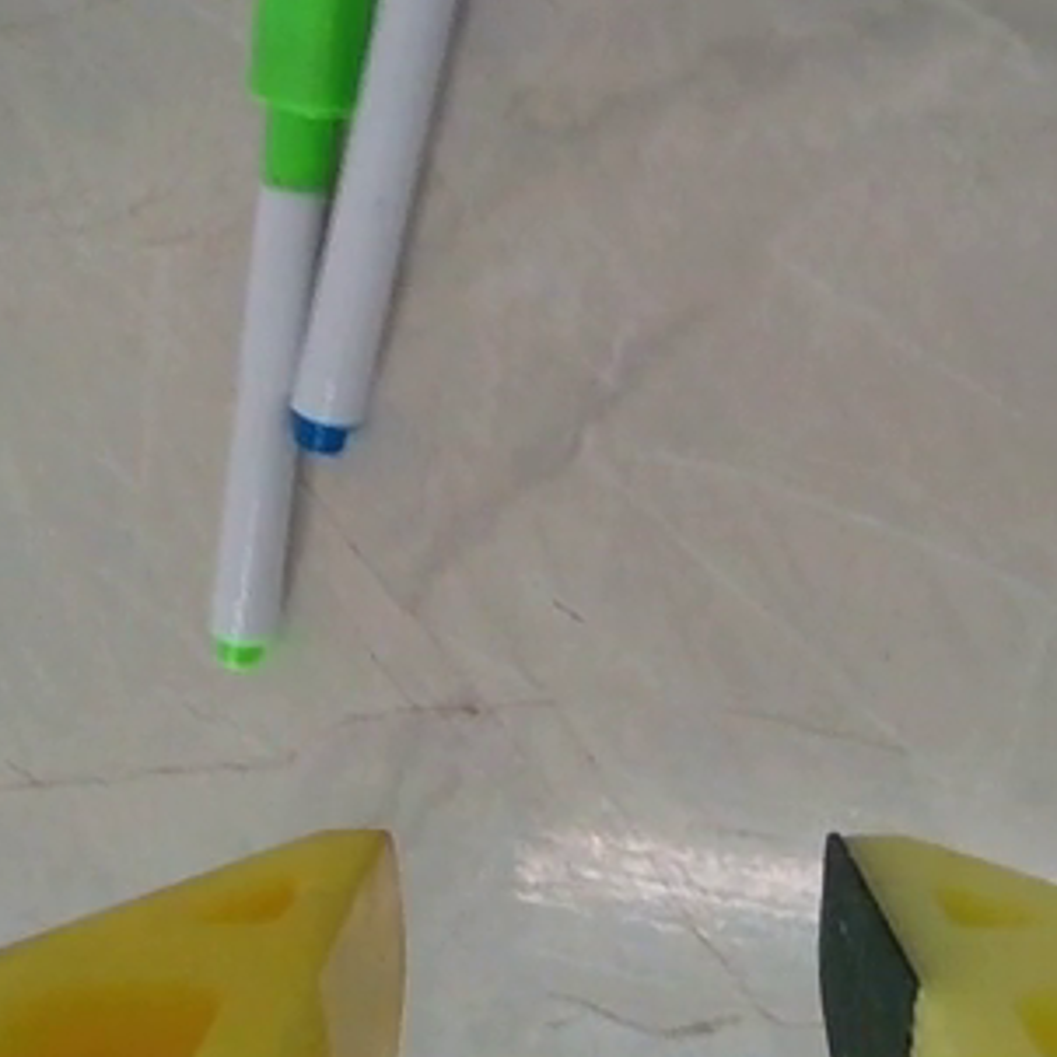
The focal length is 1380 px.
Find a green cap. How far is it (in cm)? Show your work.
Pixel: (309, 15)
Opposite edges: (253, 20), (368, 31)
Size in the image = sqrt((368 - 253)^2 + (31 - 20)^2) = 116 px
True size ≈ 1.5 cm
Depth = focal length * true size / size in the image = 1380 * 1.5 / 116 = 17.8 cm
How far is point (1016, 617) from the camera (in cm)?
15.9
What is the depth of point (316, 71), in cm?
17.5
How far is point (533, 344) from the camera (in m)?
0.180
